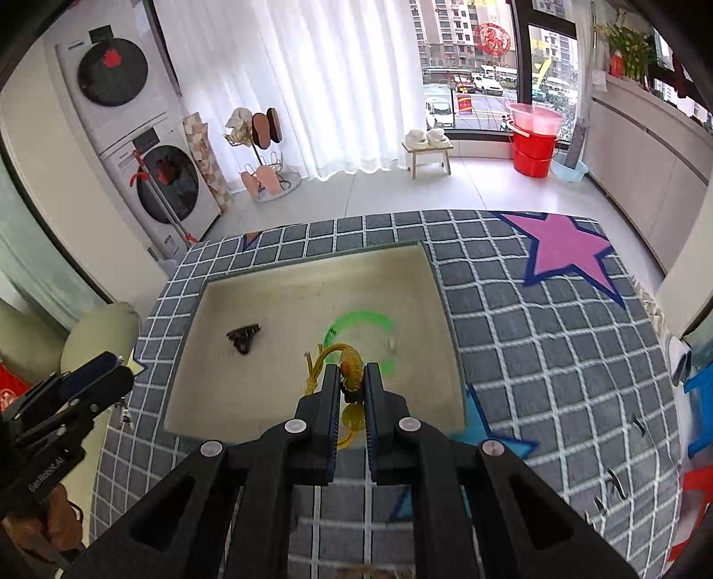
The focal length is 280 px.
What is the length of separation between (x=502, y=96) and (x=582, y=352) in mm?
1948

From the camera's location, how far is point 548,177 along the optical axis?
1.32m

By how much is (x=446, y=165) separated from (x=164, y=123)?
5.762 ft

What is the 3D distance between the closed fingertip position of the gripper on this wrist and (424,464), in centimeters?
7.4

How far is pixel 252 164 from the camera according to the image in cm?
170.6

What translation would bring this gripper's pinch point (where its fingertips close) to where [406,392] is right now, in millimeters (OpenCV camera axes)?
(49, 42, 100)

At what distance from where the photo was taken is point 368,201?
1462 mm

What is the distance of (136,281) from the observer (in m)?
0.85

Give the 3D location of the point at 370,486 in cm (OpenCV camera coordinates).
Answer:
(1.7, 14.9, 18.7)

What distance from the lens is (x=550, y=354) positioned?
0.21 m

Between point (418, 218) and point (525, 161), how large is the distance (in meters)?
1.58

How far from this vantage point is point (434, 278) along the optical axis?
0.876 feet

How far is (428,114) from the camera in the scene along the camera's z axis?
1.45 m

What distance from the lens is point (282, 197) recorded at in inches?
66.84

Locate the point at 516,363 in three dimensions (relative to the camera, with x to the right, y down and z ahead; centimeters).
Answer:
(15.9, 5.7, 22.1)

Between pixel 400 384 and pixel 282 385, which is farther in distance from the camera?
pixel 282 385

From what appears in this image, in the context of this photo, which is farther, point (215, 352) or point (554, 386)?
point (215, 352)

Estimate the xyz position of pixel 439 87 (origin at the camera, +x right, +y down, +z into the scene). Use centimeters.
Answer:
(58.0, -139.0, 127.4)

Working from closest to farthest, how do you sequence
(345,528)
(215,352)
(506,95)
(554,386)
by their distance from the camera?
(345,528)
(554,386)
(215,352)
(506,95)

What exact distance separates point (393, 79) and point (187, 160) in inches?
53.50

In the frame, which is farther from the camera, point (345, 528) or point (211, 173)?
point (211, 173)

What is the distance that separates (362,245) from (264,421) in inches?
9.91

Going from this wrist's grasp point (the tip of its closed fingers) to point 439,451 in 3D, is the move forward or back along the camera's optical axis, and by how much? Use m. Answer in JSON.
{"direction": "back", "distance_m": 0.068}

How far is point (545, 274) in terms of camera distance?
27.1 cm

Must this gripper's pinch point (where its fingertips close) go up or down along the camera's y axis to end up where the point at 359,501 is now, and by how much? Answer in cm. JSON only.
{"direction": "down", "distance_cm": 12.4}

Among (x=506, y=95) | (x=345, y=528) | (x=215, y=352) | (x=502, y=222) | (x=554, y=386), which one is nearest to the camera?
(x=345, y=528)

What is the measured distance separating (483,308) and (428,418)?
13.1 centimetres
